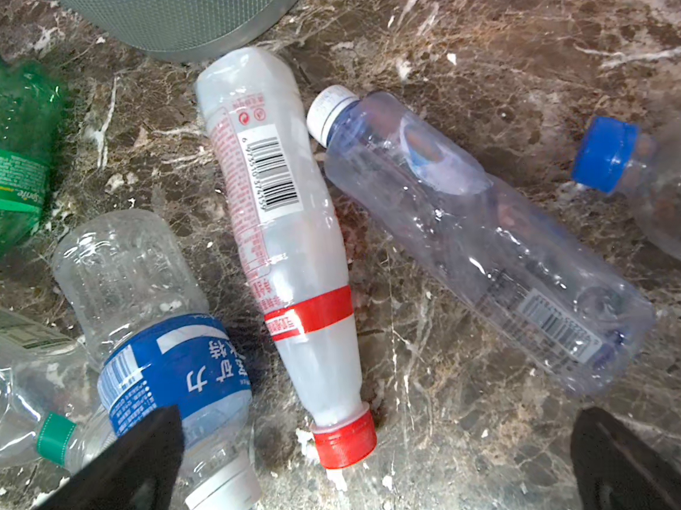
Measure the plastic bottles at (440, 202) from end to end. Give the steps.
Physical size: about 18.0 cm
Opposite edges: (317, 97), (627, 362)
Apparent size = sqrt((627 - 317)^2 + (362 - 97)^2) = 408 px
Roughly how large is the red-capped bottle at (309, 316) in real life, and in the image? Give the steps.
Physical size: about 20.2 cm
Opposite edges: (236, 50), (351, 465)
Apparent size = sqrt((351 - 236)^2 + (465 - 50)^2) = 431 px
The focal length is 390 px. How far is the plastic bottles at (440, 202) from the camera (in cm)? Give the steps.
Distance = focal length * physical size / apparent size = 390 * 18.0 / 408 = 17.2 cm
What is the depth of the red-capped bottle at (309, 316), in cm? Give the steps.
Distance = focal length * physical size / apparent size = 390 * 20.2 / 431 = 18.3 cm
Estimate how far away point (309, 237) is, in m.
0.194
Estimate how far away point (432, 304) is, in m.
0.218
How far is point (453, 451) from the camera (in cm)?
20.2
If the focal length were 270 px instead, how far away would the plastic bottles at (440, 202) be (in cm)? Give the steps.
Distance = focal length * physical size / apparent size = 270 * 18.0 / 408 = 11.9 cm
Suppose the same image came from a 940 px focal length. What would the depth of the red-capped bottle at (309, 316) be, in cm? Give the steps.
Distance = focal length * physical size / apparent size = 940 * 20.2 / 431 = 44.1 cm
